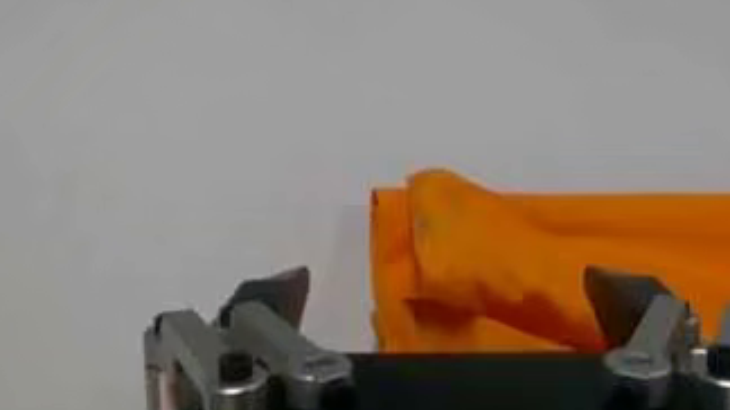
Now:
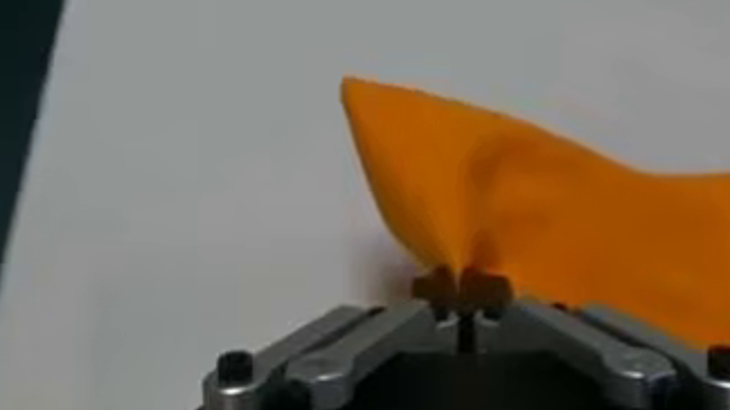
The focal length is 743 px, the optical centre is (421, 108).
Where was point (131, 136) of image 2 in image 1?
out of view
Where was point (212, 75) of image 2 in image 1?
out of view
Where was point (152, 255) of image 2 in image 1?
out of view
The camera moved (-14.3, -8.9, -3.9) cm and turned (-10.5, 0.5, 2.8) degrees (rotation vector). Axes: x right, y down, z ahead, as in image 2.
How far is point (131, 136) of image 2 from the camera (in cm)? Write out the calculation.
Same point in image 1: out of view, so can't triangulate
Depth ≈ 37.4 cm
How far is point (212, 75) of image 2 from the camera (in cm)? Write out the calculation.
Same point in image 1: out of view, so can't triangulate
Depth ≈ 40.6 cm
